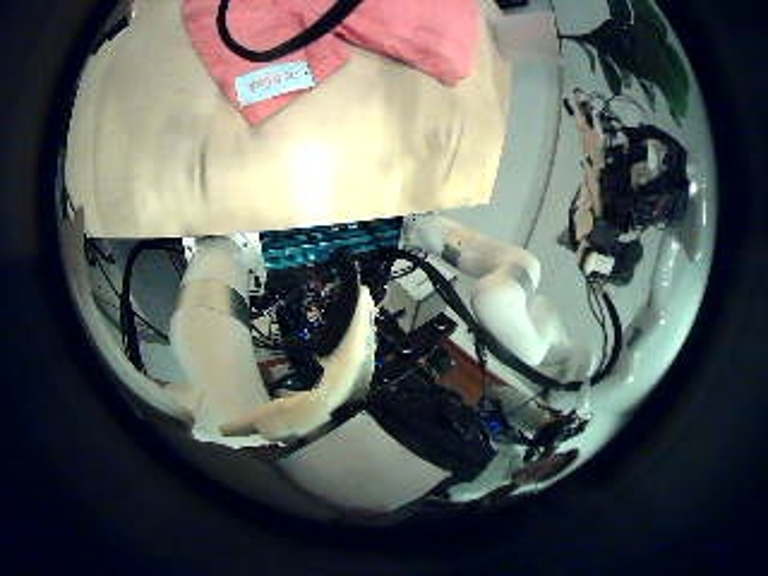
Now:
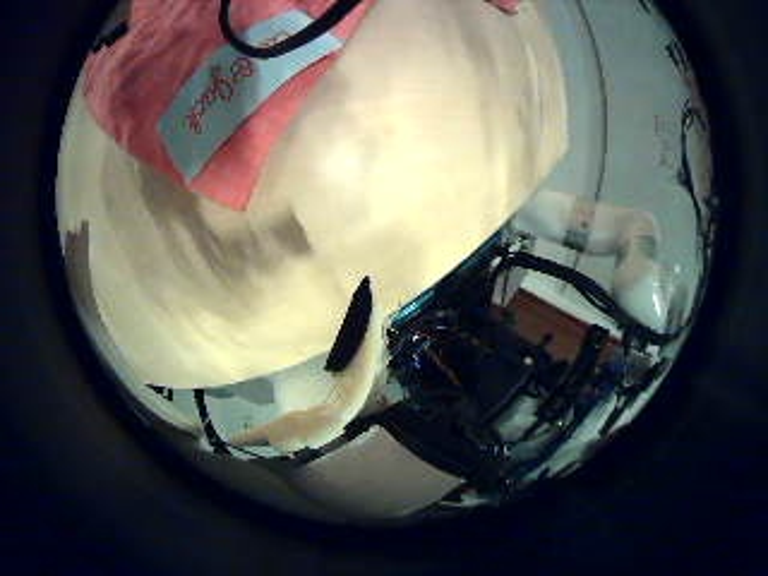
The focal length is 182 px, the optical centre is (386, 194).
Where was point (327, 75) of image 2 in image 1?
[307, 92]
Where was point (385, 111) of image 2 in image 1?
[324, 115]
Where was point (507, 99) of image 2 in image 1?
[411, 136]
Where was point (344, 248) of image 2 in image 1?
[282, 165]
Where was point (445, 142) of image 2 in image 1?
[351, 141]
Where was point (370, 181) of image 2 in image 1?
[306, 141]
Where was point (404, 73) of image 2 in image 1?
[341, 102]
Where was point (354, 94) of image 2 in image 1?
[314, 104]
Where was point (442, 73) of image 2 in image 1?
[363, 108]
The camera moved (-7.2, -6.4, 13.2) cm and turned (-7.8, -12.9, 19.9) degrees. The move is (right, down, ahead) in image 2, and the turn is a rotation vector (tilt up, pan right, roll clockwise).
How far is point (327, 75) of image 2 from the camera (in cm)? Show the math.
Match in image 1: (307, 92)
Lens distortion: too large to triangulate
Depth ≈ 8.4 cm
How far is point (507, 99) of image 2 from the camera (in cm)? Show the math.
Match in image 1: (411, 136)
Lens distortion: too large to triangulate
Depth ≈ 17.3 cm
